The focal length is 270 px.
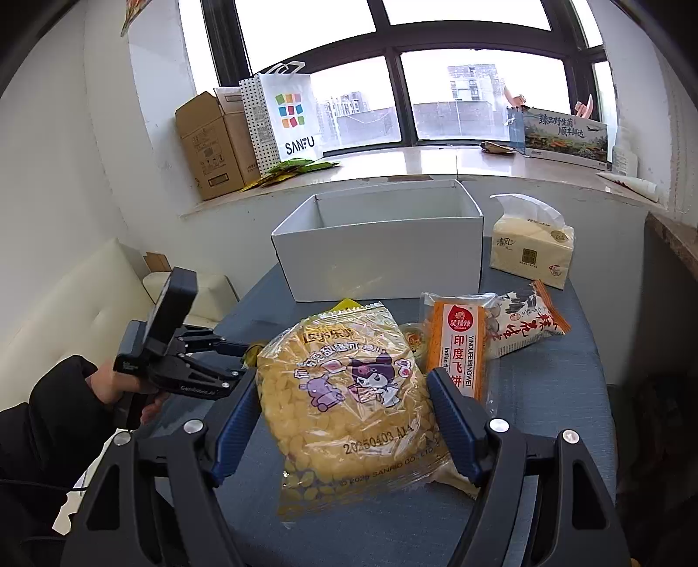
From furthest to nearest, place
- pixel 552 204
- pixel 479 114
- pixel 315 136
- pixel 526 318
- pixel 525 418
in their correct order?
pixel 315 136 → pixel 479 114 → pixel 552 204 → pixel 526 318 → pixel 525 418

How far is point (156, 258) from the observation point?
1054 mm

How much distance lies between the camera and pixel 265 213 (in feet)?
2.16

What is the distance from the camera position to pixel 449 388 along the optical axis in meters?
0.10

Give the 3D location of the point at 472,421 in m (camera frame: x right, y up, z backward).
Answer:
(0.042, -0.040, -0.075)

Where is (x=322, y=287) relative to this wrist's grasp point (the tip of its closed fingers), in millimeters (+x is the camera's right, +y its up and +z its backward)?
(-33, 58, -270)

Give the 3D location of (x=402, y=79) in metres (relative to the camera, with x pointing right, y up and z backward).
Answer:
(0.214, 0.822, -0.720)

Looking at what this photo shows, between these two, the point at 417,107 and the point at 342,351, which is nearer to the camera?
the point at 342,351

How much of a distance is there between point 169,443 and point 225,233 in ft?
2.67

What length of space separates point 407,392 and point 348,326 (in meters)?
0.04

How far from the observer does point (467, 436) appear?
70 mm

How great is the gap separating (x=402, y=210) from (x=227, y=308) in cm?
72.3

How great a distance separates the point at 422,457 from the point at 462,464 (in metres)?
0.03

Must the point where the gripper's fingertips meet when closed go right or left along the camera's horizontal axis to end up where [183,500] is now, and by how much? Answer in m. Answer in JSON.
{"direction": "left", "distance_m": 0.041}

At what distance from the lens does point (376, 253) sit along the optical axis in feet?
1.13

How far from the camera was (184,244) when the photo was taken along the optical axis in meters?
0.89

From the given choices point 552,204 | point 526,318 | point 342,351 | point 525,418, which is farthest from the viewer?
point 552,204

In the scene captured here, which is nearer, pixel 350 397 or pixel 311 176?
pixel 350 397

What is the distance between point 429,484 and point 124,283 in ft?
4.53

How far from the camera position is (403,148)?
851mm

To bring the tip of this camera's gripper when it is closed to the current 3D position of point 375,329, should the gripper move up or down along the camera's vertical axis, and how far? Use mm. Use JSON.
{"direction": "up", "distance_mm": 23}

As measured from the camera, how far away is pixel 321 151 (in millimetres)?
1010

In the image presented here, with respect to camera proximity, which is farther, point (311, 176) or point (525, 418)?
point (311, 176)

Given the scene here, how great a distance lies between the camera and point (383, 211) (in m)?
0.50

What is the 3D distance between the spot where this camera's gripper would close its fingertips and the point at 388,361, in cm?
2.7

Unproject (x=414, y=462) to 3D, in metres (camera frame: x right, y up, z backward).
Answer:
(0.027, -0.062, -0.089)
